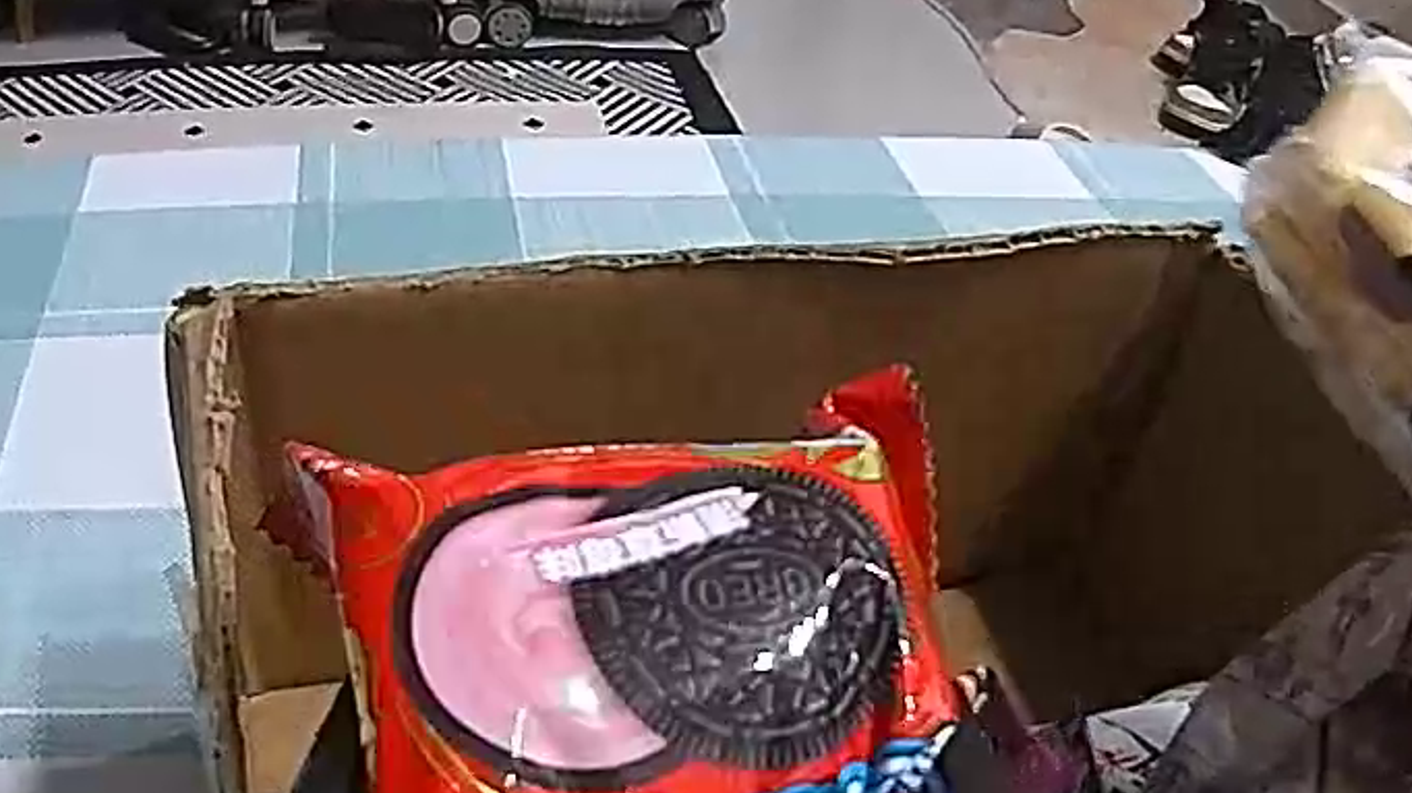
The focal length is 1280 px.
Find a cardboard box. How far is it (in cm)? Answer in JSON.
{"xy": [1145, 477], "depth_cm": 33.6}
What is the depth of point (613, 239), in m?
0.530
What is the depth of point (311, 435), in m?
0.266
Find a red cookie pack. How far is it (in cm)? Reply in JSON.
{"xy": [640, 673], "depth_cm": 10.0}
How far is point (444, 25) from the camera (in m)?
2.024
